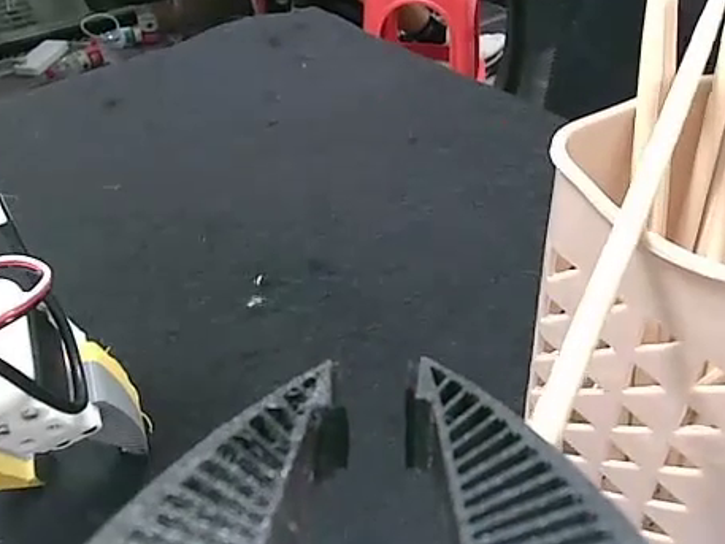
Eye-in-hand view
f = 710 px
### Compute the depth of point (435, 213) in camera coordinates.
About 42.8 cm.

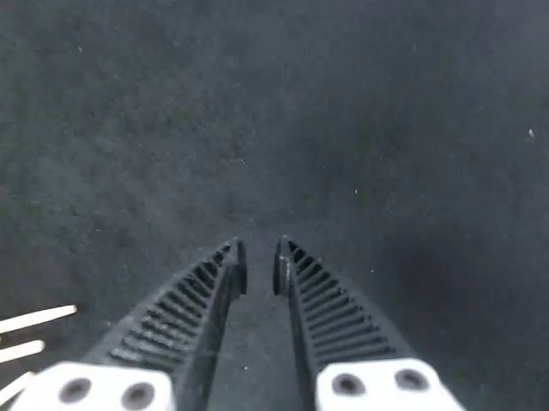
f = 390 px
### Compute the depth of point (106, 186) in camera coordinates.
About 20.0 cm.

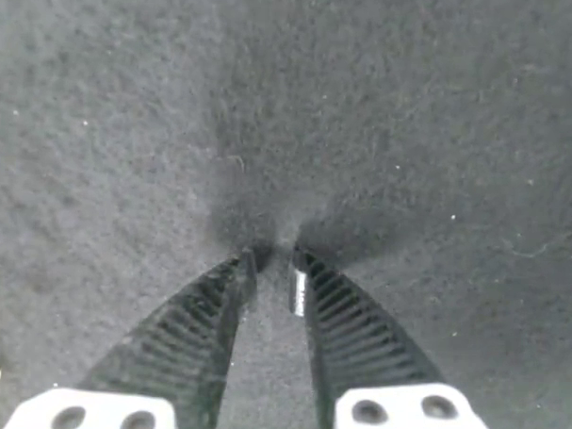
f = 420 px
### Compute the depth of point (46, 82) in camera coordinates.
About 10.5 cm.

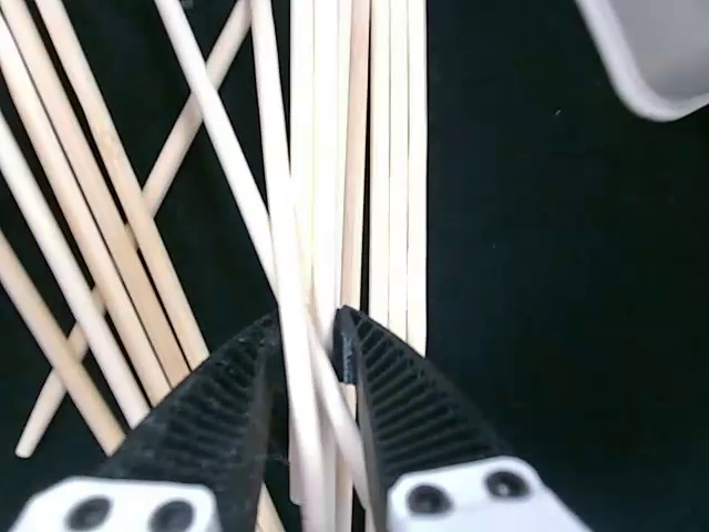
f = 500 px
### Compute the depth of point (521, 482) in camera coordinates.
About 7.8 cm.

